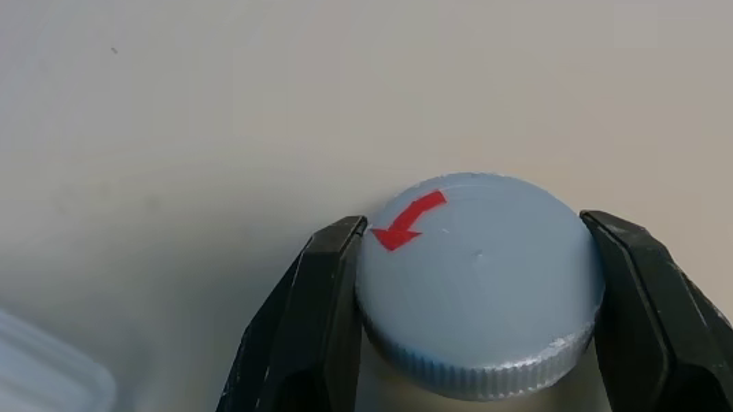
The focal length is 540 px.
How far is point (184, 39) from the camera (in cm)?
16.9
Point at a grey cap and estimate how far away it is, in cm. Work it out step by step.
Position in the image: (480, 277)
Edges: (356, 287), (603, 287)
Size in pixels = 603 − 356 = 247 px
Real size ≈ 4.7 cm
Depth = focal length × real size ÷ size in pixels = 540 × 4.7 ÷ 247 = 10.3 cm
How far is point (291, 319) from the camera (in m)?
0.086
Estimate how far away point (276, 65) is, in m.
0.159
